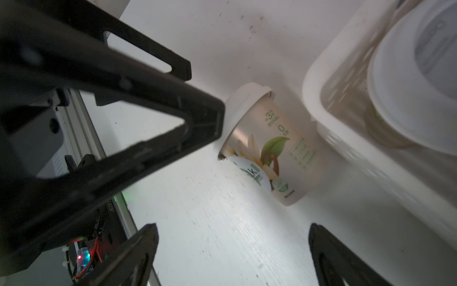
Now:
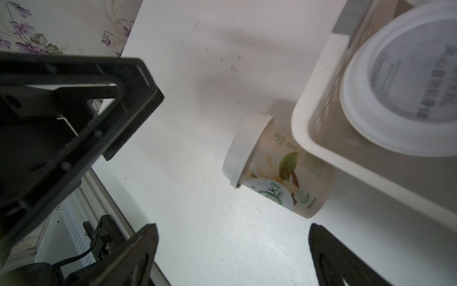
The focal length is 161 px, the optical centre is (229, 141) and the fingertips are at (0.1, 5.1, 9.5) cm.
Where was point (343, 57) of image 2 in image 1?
[387, 16]
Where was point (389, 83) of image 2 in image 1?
[436, 59]
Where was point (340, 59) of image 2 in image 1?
[382, 16]
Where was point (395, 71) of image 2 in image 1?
[447, 46]
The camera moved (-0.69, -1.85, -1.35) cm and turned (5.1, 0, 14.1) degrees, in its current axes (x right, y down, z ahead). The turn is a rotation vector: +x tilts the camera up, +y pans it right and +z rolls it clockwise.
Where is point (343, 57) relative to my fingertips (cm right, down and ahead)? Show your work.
In image 1: (387, 16)
Lens distortion: small
Corrected for the turn = (387, 16) rotated by (-5.1, 0, -14.1) degrees = (345, 6)
Shift in y = 6 − 57 = -51 px
Pixels from centre = 6 − 141 = -135 px
Depth = (focal length × move down − pixels from centre × move ahead) ÷ shift = (161 × (-1.85) − (-135) × (-1.35)) ÷ (-51) = (-297.85 − 182.25) ÷ (-51) = -480.1 ÷ (-51) = 9.4 cm
Right of the camera ≈ 6.7 cm
Down from the camera ≈ -4.6 cm
Offset = (right, down, depth) − fingertips = (6.7, -4.6, 9.4) − (0.1, 5.1, 9.5) = (6.6, -9.7, -0.1) cm
Between the fingers? no
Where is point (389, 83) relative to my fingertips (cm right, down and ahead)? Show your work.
In image 1: (436, 59)
Lens distortion: small
Corrected for the turn = (436, 59) rotated by (-5.1, 0, -14.1) degrees = (402, 32)
Shift in y = 32 − 83 = -51 px
Pixels from centre = 32 − 141 = -109 px
Depth = (focal length × move down − pixels from centre × move ahead) ÷ shift = (161 × (-1.85) − (-109) × (-1.35)) ÷ (-51) = (-297.85 − 147.15) ÷ (-51) = -445 ÷ (-51) = 8.7 cm
Right of the camera = (x − centre x) × depth ÷ focal length = (389 − 229) × 8.7 ÷ 161 = 8.6 cm
Down from the camera = (y − centre y) × depth ÷ focal length = (83 − 141) × 8.7 ÷ 161 = -3.1 cm
Offset = (right, down, depth) − fingertips = (8.6, -3.1, 8.7) − (0.1, 5.1, 9.5) = (8.5, -8.2, -0.8) cm
Between the fingers? no
